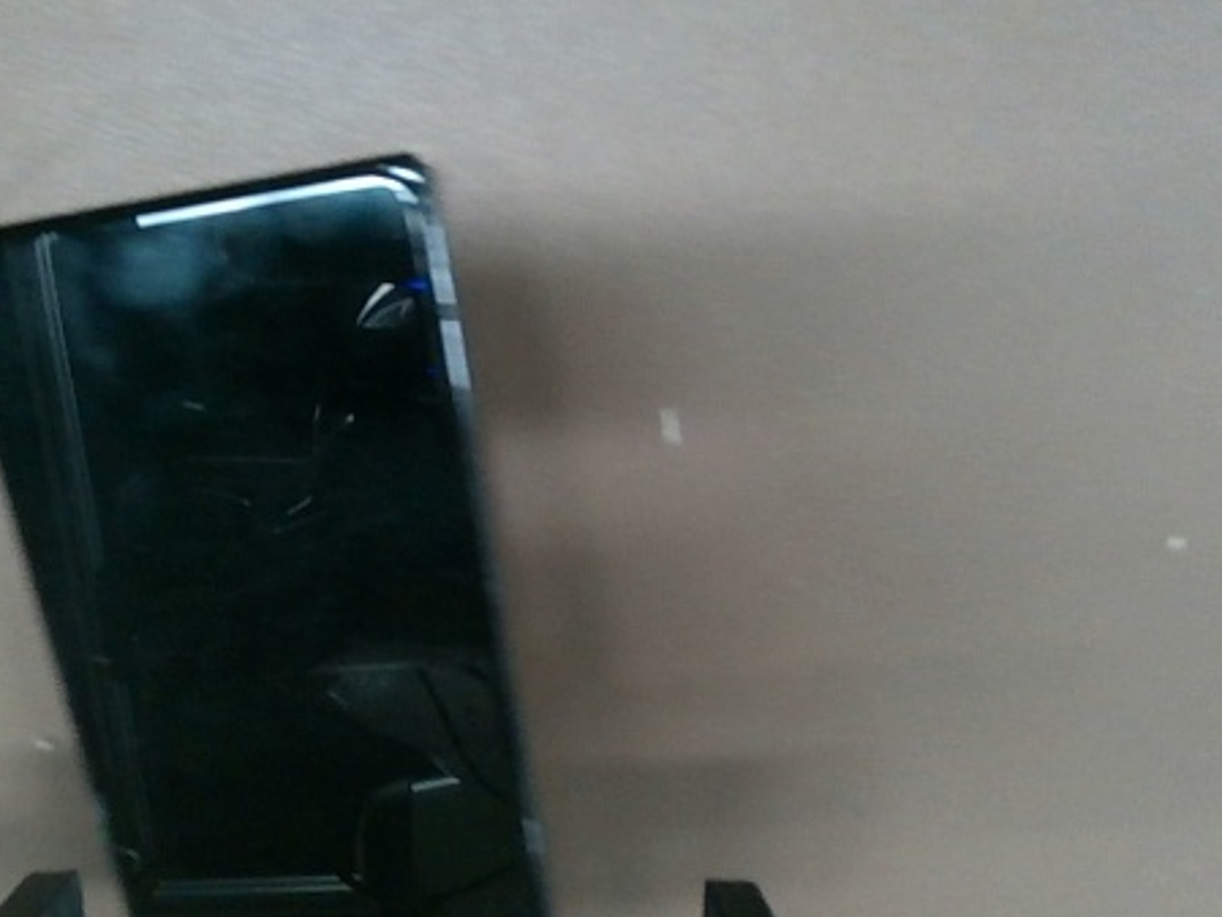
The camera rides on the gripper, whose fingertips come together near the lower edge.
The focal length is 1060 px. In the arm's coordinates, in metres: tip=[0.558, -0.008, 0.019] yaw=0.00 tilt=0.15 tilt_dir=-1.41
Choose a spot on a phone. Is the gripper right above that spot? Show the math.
Phone: pixel (276, 654)
Going straight down, the gripper lands at: (403, 888)
Gap right in the image: about -0.018 m
Gap up in the image: about 0.041 m
Image right, in the arm's axes = (cos(yaw), sin(yaw)) = (cos(0.00), sin(0.00)) = (1.000, 0.000)
Image up, in the arm's axes = (-sin(yaw), cos(yaw)) = (0.000, 1.000)
Move = gap right * image right + gap up * image up = -0.018 * (1.000, 0.000) + 0.041 * (0.000, 1.000) = (-0.018, 0.041) m
Target = tip + move = (0.558, -0.008) + (-0.018, 0.041) = (0.540, 0.033) m
Distance to move = sqrt((-0.018)^2 + 0.041^2) = 0.045 m
Lined up (within 0.02 m)? 0.045 >= 0.02, so no
